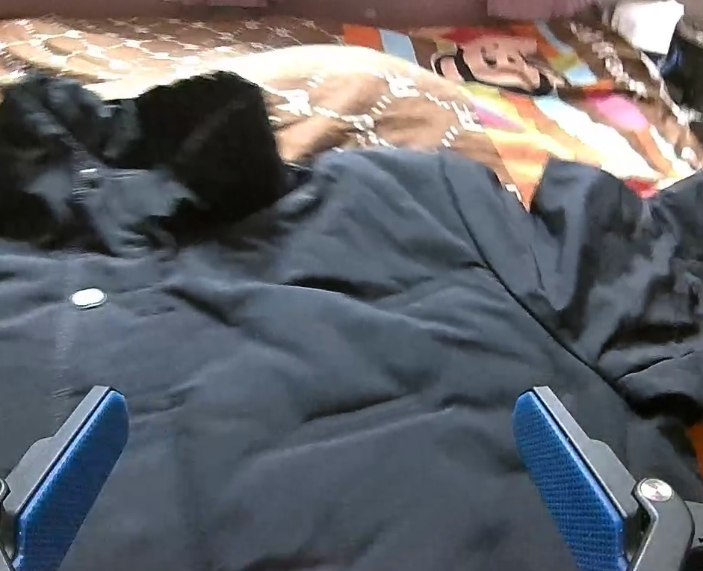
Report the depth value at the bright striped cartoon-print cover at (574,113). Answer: 74.3 cm
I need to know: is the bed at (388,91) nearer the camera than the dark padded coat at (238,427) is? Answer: no
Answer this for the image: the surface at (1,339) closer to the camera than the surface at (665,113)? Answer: yes
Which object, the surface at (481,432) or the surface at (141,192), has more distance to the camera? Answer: the surface at (141,192)
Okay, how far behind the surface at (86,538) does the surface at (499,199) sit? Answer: 14.6 cm
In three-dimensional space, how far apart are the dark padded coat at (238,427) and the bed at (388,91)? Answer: 31.8 cm
